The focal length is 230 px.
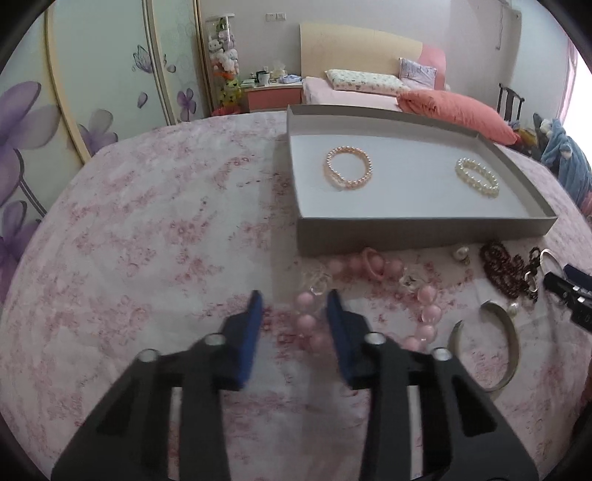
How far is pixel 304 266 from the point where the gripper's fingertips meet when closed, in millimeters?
23

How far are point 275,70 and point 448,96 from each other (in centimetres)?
140.0

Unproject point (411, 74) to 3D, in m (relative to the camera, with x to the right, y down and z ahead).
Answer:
(1.057, -1.514, 1.437)

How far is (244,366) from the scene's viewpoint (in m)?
0.070

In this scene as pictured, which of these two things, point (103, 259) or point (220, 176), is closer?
point (103, 259)

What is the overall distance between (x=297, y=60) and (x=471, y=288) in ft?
7.102

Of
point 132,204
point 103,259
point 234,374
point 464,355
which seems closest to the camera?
point 234,374

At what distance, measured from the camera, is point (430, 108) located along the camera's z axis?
887 mm

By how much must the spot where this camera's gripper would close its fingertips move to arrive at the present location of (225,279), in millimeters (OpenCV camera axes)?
(-43, -11, 6)

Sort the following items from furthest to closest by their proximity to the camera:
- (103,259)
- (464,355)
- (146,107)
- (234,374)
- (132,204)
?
1. (146,107)
2. (132,204)
3. (103,259)
4. (464,355)
5. (234,374)

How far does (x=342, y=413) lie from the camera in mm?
87

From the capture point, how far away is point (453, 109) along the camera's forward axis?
0.817m

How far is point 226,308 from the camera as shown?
12.4 cm

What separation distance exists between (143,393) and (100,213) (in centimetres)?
23.3

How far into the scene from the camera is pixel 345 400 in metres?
0.091

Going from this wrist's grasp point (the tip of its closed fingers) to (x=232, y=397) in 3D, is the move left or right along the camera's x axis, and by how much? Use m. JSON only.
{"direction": "left", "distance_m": 0.031}

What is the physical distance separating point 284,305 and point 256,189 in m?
0.107

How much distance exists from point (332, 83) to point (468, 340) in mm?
1848

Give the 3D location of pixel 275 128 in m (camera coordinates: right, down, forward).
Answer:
(-0.027, -0.149, 0.275)

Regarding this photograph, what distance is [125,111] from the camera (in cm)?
72.1

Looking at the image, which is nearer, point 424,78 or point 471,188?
point 471,188

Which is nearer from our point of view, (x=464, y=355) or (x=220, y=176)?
(x=464, y=355)

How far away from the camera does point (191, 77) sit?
1314mm

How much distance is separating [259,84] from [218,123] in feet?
5.375

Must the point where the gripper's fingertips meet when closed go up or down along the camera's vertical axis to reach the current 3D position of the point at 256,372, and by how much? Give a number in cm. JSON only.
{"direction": "down", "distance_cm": 3.2}

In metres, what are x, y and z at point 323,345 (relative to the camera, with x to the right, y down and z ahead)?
(0.015, 0.054, 0.110)

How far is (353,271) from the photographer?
137 mm
